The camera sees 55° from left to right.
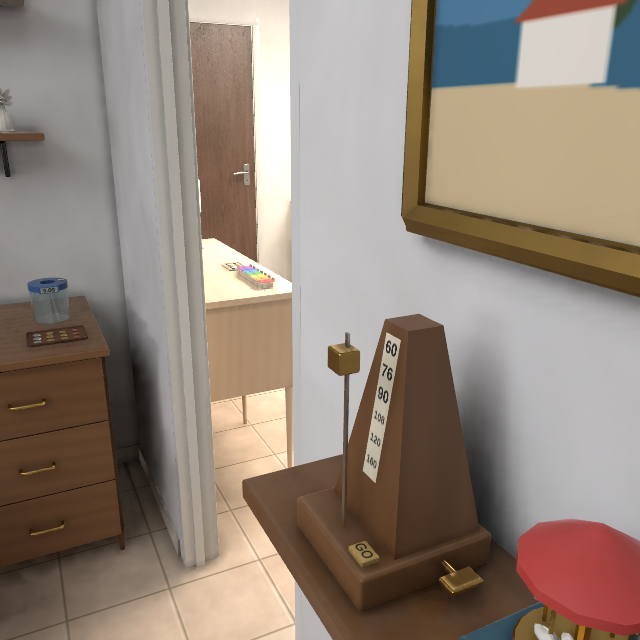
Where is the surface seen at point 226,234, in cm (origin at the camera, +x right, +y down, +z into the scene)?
(-69.3, -63.4, 452.2)

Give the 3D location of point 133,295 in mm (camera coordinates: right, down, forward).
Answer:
(-678, -89, 2216)

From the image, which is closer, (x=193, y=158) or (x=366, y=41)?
(x=366, y=41)

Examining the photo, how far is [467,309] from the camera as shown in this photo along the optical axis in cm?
52.7

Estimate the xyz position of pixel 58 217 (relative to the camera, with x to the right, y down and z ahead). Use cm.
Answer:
(-95.3, -37.3, 222.2)

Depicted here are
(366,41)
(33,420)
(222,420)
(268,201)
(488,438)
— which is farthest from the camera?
(268,201)

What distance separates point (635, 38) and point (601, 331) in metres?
0.177

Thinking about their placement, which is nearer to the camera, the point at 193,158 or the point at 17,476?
the point at 193,158

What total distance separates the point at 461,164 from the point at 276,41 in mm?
4226

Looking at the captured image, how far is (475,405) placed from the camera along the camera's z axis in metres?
0.535

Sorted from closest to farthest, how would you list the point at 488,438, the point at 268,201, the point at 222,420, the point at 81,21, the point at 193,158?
1. the point at 488,438
2. the point at 193,158
3. the point at 81,21
4. the point at 222,420
5. the point at 268,201

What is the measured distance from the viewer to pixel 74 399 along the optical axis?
1813 millimetres

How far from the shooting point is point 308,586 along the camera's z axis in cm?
48.5

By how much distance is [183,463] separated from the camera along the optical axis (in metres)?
1.881

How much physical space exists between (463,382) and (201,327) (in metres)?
1.322

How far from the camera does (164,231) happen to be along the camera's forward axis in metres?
1.653

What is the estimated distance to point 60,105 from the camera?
2.123 metres

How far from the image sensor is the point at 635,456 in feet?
1.295

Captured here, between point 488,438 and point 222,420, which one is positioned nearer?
point 488,438

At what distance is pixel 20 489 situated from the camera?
181.8 cm

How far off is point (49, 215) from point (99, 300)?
36.5cm

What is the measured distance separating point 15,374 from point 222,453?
3.721 feet

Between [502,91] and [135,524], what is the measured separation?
7.038 feet
